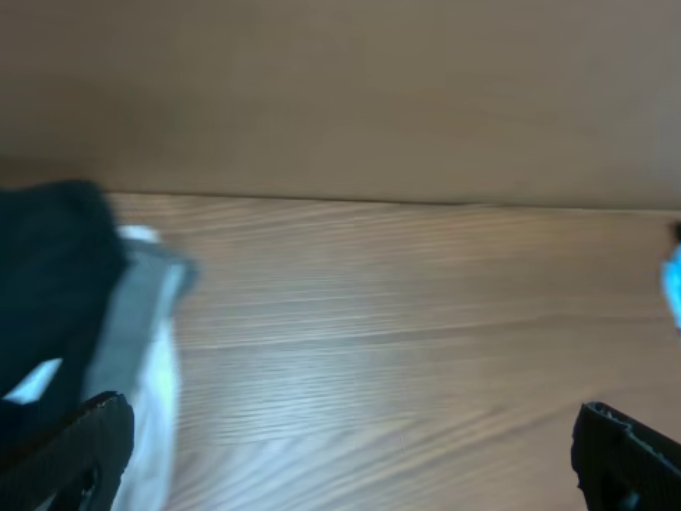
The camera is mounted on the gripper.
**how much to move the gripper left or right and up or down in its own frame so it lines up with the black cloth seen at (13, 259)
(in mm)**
Move the gripper 210 millimeters left and 54 millimeters down.

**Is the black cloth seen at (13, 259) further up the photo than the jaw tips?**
Yes.

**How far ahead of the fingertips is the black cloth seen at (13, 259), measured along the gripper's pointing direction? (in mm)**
It's 181 millimeters.

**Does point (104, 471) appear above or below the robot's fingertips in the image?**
In the image, point (104, 471) is below the robot's fingertips.

